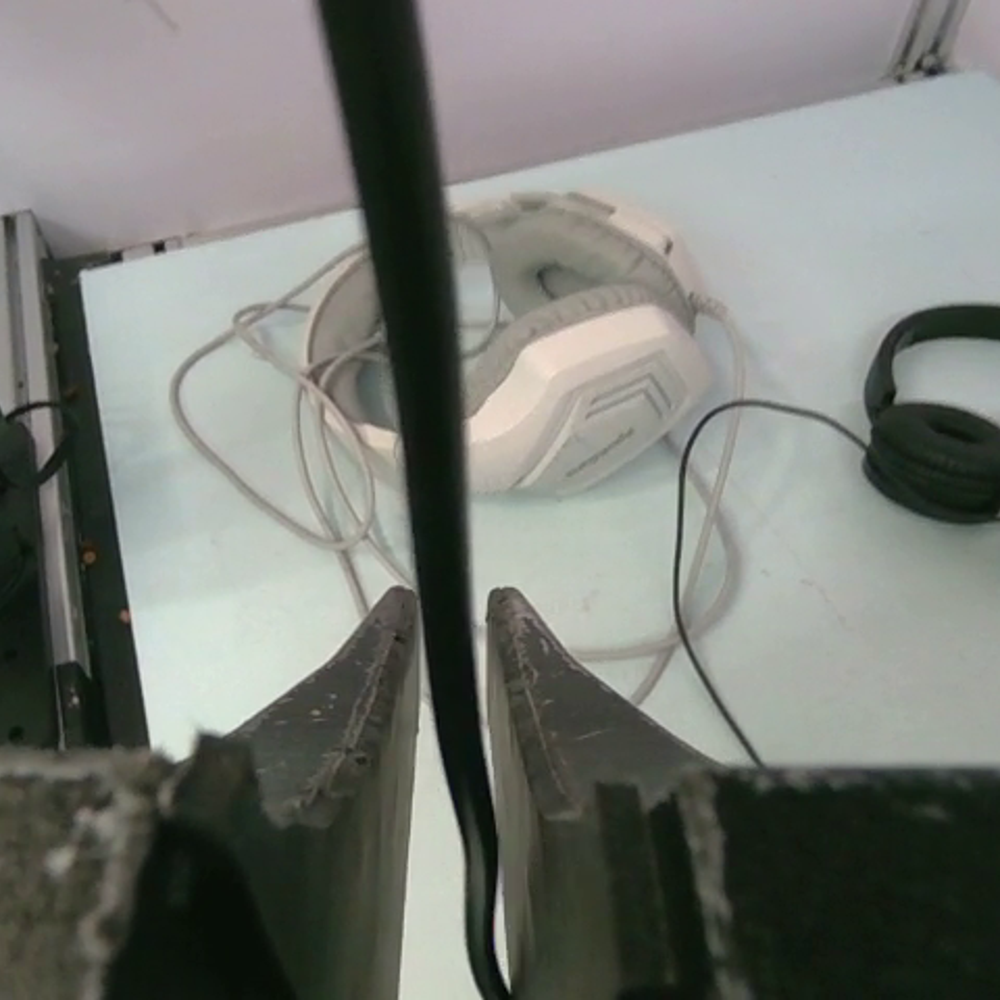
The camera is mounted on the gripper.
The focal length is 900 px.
Horizontally in the camera view, the space between the small all-black on-ear headphones at (x=944, y=459) and the large white padded over-ear headphones at (x=590, y=373) lies on which side of the small all-black on-ear headphones at (x=944, y=459), left or right?
Answer: Left
Assuming the lens faces north, is the small all-black on-ear headphones at (x=944, y=459) east or west of the large white padded over-ear headphones at (x=590, y=373)?
Answer: East
